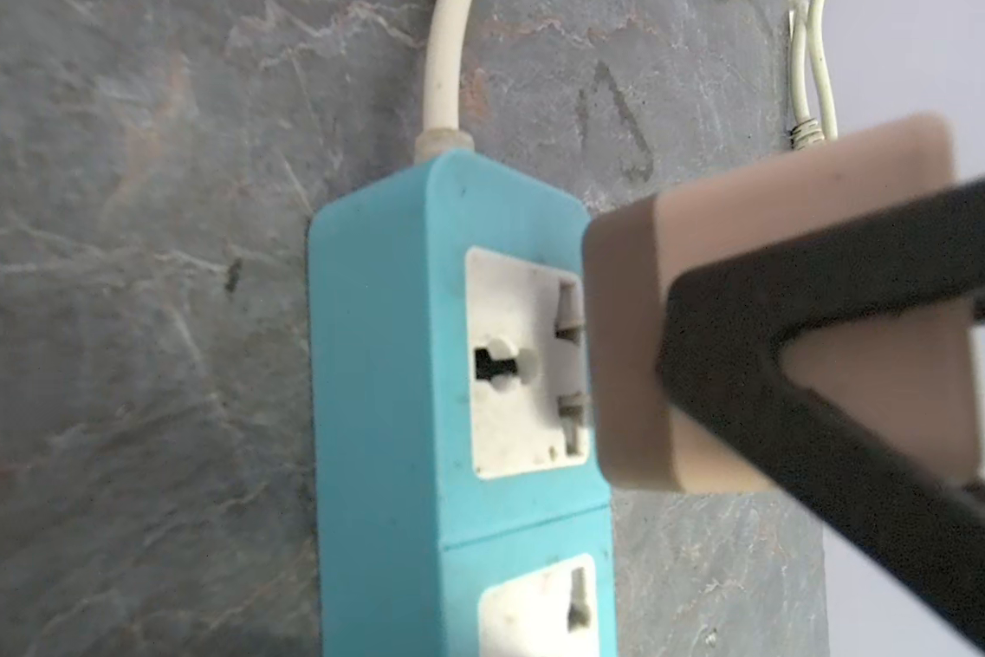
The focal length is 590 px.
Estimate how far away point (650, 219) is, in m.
0.083
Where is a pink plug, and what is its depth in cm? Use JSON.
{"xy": [863, 188], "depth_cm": 6.7}
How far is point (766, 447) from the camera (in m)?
0.067
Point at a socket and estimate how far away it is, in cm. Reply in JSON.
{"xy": [525, 361], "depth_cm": 9.9}
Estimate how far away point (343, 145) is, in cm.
11.2
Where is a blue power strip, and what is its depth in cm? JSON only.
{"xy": [399, 458], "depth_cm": 8.9}
